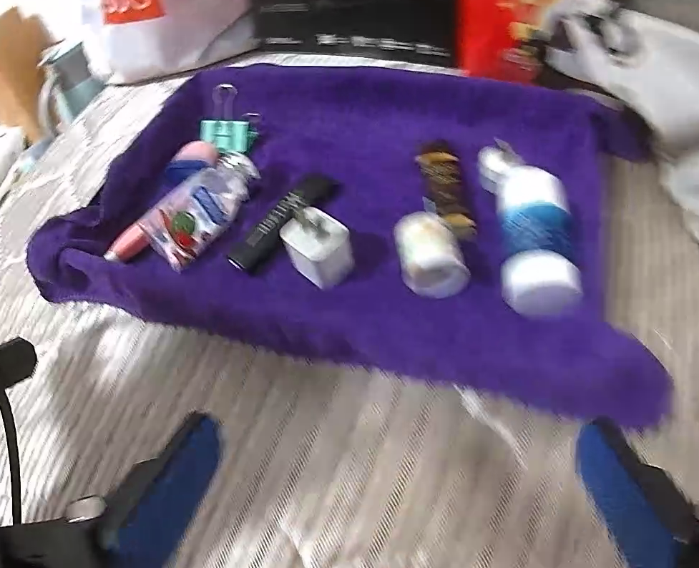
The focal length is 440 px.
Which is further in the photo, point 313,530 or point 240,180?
point 240,180

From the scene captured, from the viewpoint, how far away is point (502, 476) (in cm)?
17.6

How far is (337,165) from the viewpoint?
294 millimetres

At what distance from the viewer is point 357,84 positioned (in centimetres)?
31.1

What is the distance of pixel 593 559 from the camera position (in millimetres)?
145

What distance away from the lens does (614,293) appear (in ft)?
0.708

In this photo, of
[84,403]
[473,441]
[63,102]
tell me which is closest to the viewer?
[473,441]

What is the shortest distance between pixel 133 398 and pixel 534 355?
0.213m

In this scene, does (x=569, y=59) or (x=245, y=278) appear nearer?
(x=245, y=278)

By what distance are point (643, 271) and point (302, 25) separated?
0.370m

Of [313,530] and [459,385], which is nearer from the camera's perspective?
[313,530]

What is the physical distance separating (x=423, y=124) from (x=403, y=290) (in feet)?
0.469

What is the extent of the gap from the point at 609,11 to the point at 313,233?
0.219 meters

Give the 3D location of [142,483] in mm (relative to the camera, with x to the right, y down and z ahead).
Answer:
(-45, 41, 79)

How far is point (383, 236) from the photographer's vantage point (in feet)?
0.837

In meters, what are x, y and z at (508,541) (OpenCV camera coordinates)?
(0.066, 0.113, 0.159)

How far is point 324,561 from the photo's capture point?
16.7 centimetres

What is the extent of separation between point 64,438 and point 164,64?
14.86 inches

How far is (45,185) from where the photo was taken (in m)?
0.373

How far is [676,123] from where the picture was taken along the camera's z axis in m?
0.188

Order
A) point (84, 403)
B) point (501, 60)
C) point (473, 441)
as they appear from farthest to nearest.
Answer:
point (501, 60), point (84, 403), point (473, 441)

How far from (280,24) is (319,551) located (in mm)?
442

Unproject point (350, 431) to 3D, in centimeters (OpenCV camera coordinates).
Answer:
(0.0, 6.9, 20.0)
